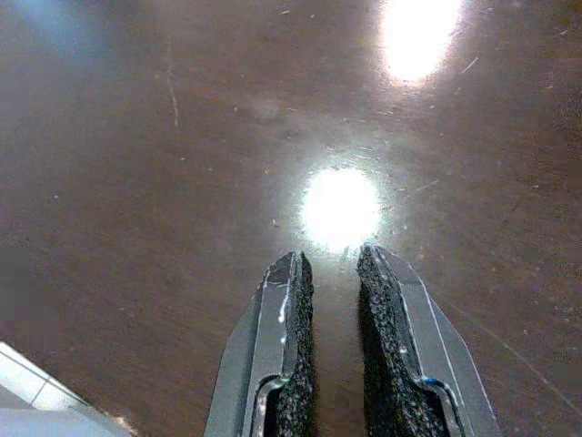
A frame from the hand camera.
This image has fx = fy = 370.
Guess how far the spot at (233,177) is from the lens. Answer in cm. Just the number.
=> 14.7
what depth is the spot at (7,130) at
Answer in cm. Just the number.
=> 18.4
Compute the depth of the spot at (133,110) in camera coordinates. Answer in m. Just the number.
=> 0.177
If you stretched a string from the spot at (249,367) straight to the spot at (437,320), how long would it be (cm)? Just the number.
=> 3.9
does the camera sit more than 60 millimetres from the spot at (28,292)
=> yes
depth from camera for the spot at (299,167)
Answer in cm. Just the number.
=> 14.6
